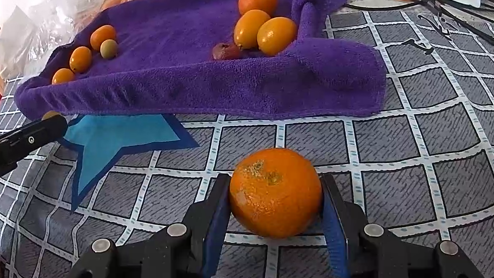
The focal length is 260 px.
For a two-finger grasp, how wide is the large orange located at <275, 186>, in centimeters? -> 3.8 cm
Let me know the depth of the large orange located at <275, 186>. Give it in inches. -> 3.9 in
